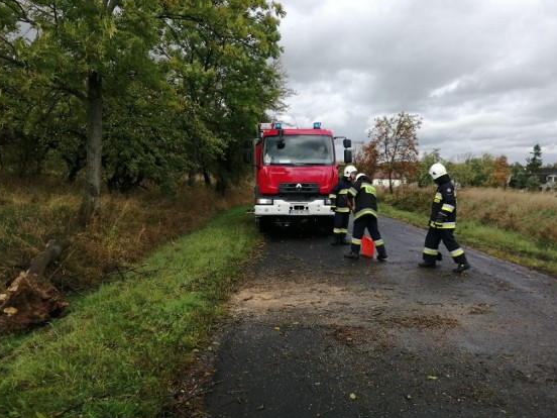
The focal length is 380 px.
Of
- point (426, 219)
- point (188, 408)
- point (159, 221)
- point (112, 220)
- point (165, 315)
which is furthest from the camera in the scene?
point (426, 219)

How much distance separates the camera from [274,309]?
5098 mm

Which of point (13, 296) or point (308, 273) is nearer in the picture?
point (13, 296)

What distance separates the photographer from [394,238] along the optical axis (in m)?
10.8

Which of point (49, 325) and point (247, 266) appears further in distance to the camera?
point (247, 266)

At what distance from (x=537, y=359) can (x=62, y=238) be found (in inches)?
305

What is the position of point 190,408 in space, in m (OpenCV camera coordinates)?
(-0.69, 1.55, 2.95)

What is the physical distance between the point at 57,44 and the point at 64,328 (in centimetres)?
532

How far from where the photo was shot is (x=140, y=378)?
316cm

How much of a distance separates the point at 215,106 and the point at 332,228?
10.8m

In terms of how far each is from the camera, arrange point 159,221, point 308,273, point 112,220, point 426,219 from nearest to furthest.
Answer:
point 308,273, point 112,220, point 159,221, point 426,219

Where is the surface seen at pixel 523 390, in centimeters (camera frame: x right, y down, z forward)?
(205, 152, 317)

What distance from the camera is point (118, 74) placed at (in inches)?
336

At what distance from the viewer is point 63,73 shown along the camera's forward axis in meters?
7.63

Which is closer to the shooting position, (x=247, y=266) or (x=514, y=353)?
(x=514, y=353)

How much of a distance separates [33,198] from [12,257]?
4.70 metres

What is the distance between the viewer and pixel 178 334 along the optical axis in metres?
4.03

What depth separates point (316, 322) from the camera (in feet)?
15.1

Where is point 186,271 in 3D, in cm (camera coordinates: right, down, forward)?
(-162, 109, 671)

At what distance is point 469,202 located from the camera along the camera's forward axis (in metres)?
18.1

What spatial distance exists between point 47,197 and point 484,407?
11.6 m

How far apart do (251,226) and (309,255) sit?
4586 mm

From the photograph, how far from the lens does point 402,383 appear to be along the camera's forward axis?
3.26m
